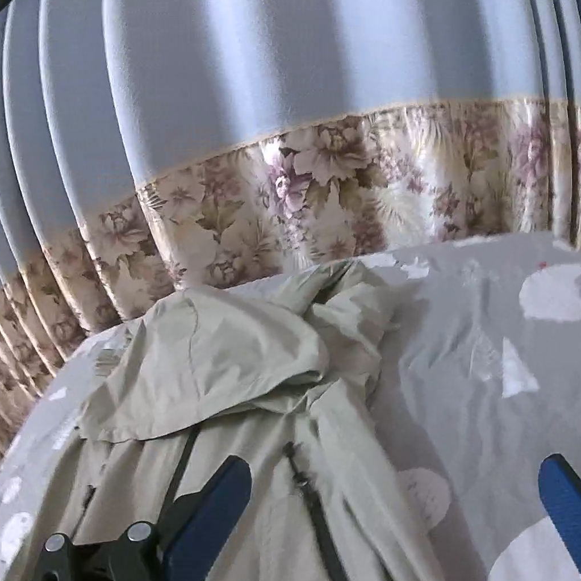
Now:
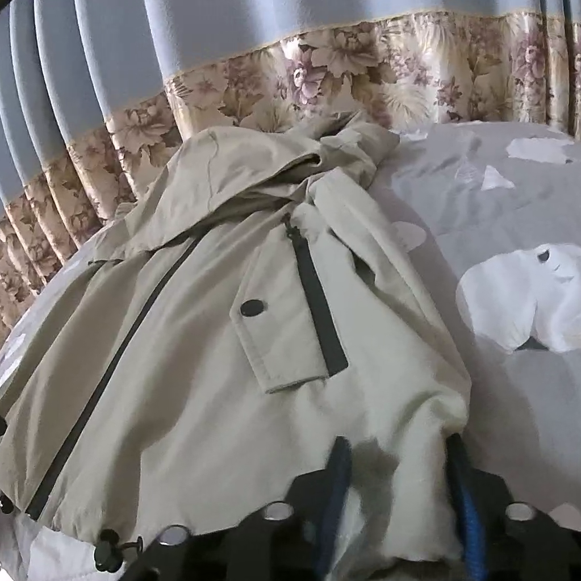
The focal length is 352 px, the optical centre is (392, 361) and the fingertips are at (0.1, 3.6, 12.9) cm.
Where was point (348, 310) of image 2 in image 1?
out of view
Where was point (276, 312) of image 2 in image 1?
out of view
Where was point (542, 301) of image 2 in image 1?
out of view
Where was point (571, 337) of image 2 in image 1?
out of view
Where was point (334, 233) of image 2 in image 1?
[353, 515]
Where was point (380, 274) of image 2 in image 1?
out of view
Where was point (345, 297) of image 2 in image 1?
out of view
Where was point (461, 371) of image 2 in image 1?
out of view
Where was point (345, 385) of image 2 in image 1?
out of view
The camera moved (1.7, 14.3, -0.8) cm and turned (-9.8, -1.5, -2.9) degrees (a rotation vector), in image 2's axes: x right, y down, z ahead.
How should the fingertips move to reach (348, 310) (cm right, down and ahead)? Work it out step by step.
Same point in image 1: out of view, so can't triangulate
Depth ≈ 17.1 cm
Right of the camera = (x − centre x) × depth / focal length = (348 − 392) × 17.1 / 352 = -2.1 cm
Down from the camera = (y − centre y) × depth / focal length = (310 − 361) × 17.1 / 352 = -2.5 cm
From the fingertips = (right, down, depth) − fingertips = (-2.1, -2.5, 17.1) − (0.1, 3.6, 12.9) = (-2.2, -6.1, 4.2) cm
If I closed now, would that point be between the fingertips? no
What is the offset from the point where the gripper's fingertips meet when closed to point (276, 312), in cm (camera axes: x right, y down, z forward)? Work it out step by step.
Same point in image 1: out of view, so can't triangulate
Depth ≈ 19.5 cm
Right of the camera ≈ -6.7 cm
Down from the camera ≈ -2.9 cm
From the fingertips = (right, down, depth) − fingertips = (-6.7, -2.9, 19.5) − (0.1, 3.6, 12.9) = (-6.8, -6.5, 6.6) cm
If I closed now, would that point be between the fingertips? no
